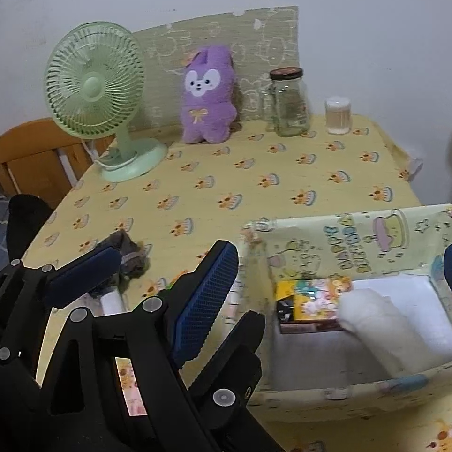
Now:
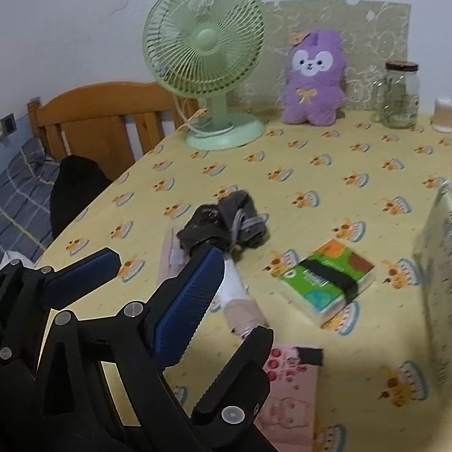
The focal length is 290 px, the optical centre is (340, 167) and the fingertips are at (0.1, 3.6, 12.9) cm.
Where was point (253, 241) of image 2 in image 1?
[133, 273]
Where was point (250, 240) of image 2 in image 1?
[130, 273]
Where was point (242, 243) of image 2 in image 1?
[127, 274]
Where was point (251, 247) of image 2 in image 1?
[135, 277]
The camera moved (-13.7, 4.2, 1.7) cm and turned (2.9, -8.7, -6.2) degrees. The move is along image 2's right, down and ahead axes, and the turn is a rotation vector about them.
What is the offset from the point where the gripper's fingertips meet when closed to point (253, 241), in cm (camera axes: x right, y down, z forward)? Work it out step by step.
In image 1: (133, 273)
Lens distortion: too large to triangulate
Estimated depth ≈ 28.9 cm
Right of the camera ≈ -9.2 cm
Down from the camera ≈ 7.9 cm
Offset = (right, down, depth) - fingertips = (-9.2, 7.9, 28.9) - (0.1, 3.6, 12.9) = (-9.3, 4.3, 16.0) cm
Would the fingertips close on that exact spot? no
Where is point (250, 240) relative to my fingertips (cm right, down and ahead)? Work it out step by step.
In image 1: (130, 273)
Lens distortion: too large to triangulate
Estimated depth ≈ 28.6 cm
Right of the camera ≈ -9.4 cm
Down from the camera ≈ 7.7 cm
Offset = (right, down, depth) - fingertips = (-9.4, 7.7, 28.6) - (0.1, 3.6, 12.9) = (-9.5, 4.1, 15.7) cm
Would the fingertips close on that exact spot? no
